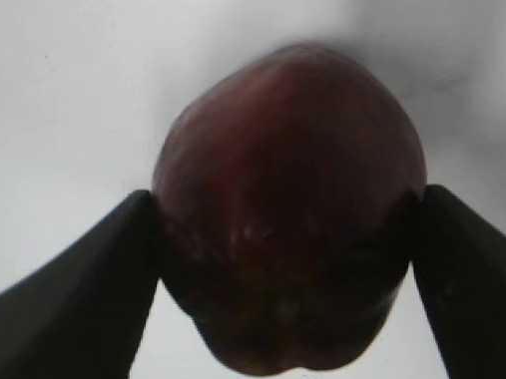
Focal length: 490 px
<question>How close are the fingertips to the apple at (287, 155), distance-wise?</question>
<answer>1.2 inches</answer>
